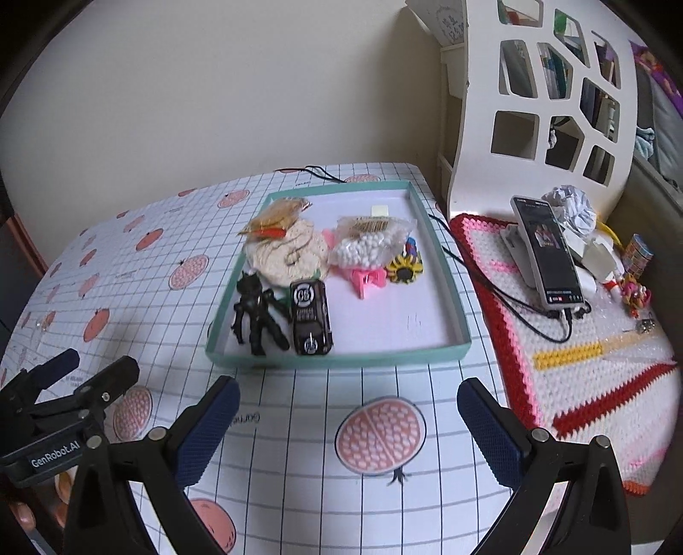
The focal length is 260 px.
In this picture, how far from the camera is the teal tray at (444, 273)?
(A) 262 mm (B) 141 mm
(A) 262 mm
distance camera the table at (299, 410)
(A) 367 mm (B) 201 mm
(B) 201 mm
Out of the sunflower ornament at (404, 269) and the black toy car at (310, 318), which one is the farther away?
(A) the black toy car (B) the sunflower ornament
(B) the sunflower ornament
the camera and point (235, 341) more than 190 mm apart?
(A) Yes (B) No
(A) Yes
I need to know which of the pink clip at (367, 280) and point (267, 151) is farther from the camera.
(A) point (267, 151) (B) the pink clip at (367, 280)
(A) point (267, 151)
What's the camera depth reading for the phone at (549, 252)?
(A) 256 mm (B) 102 mm (C) 162 mm (D) 65 mm
(A) 256 mm
Point (376, 214) — depth?
(A) 493 mm (B) 208 mm (C) 320 mm (D) 135 mm
(C) 320 mm
Between the black toy car at (310, 318) and the teal tray at (444, 273), how far is it?
(A) 147 mm (B) 43 mm (C) 80 mm (D) 271 mm
(A) 147 mm
